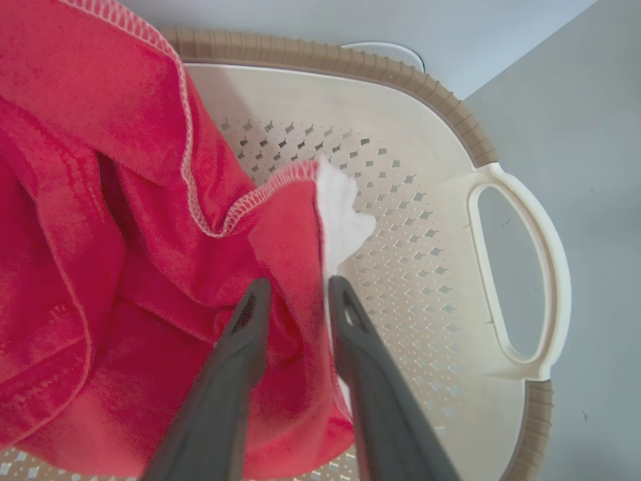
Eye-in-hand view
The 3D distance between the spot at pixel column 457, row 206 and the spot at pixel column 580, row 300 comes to 35 centimeters.
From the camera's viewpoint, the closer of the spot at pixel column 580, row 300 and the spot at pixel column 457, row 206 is the spot at pixel column 457, row 206.
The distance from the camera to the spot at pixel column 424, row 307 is 22 centimeters.
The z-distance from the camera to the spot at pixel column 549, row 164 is 45 centimeters.
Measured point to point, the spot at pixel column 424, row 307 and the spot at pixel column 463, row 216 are 7 centimeters apart.
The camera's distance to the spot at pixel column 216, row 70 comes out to 14 centimeters.
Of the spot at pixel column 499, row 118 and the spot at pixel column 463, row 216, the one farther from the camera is the spot at pixel column 499, row 118.
